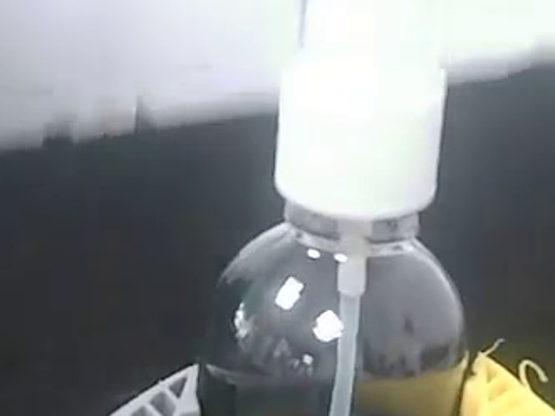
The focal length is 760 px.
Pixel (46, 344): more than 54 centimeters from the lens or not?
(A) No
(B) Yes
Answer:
A
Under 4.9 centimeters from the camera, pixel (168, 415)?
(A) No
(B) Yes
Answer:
A
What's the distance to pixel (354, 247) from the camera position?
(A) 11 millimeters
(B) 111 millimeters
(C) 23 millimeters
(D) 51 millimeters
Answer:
B
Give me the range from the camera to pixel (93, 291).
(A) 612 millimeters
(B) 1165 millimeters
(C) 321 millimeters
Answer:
C
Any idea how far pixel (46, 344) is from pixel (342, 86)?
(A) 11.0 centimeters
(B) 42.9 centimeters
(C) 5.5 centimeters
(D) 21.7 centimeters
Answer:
D
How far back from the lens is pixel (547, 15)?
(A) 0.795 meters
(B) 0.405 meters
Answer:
A
